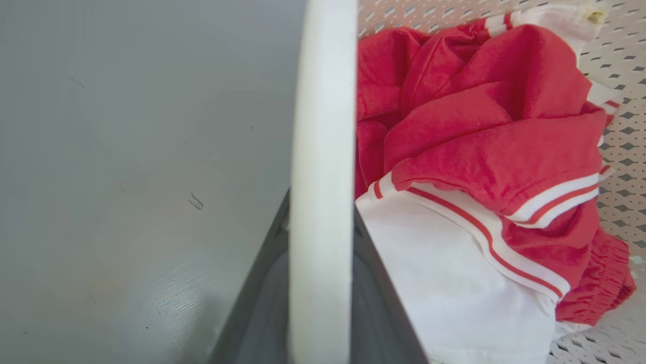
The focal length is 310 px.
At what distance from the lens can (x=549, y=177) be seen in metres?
0.162

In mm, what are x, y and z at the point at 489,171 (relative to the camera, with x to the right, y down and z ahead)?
(86, -6, 160)

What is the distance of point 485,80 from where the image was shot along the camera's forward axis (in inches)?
7.55

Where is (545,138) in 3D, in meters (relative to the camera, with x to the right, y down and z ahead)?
(0.117, -0.023, 0.162)

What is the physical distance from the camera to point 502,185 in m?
0.159

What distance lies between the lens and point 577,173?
0.167 meters

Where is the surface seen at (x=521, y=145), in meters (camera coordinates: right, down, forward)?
(0.103, -0.019, 0.161)

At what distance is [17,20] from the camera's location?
288 millimetres

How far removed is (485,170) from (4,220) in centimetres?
43.8

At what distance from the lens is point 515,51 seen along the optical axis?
7.14 inches

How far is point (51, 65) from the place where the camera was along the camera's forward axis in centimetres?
30.0

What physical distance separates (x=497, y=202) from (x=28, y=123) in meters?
0.433

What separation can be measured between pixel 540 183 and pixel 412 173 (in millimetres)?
65

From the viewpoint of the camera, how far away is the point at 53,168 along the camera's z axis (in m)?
0.301

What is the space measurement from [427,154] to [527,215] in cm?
5.9

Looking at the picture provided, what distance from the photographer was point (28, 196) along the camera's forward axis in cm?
29.2

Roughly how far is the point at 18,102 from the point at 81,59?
0.080m

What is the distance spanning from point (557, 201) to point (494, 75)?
0.270ft
